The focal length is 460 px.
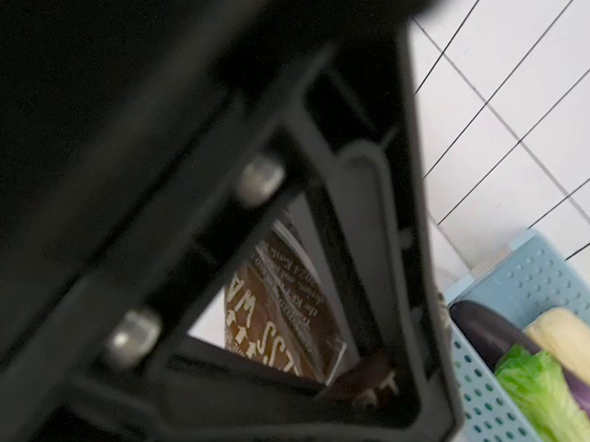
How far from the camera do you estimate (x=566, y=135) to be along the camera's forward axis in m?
0.513

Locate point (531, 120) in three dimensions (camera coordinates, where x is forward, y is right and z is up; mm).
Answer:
(538, 273, 103)

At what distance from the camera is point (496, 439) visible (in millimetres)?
414

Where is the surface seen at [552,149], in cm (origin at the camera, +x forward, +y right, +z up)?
(52.8, 29.4, 7.3)

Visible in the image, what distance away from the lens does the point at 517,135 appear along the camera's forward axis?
21.78 inches

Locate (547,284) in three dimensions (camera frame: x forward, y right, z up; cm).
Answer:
(55.3, 31.4, -7.6)

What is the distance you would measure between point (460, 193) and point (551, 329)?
0.211 m

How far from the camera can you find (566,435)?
39.0 cm

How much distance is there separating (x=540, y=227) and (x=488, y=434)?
0.258 meters

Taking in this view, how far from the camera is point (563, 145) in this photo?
1.700ft

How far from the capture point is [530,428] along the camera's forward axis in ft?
1.249

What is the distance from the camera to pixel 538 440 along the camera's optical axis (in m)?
0.379

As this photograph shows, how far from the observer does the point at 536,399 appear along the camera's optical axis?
396 mm

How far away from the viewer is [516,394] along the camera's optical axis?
402 millimetres
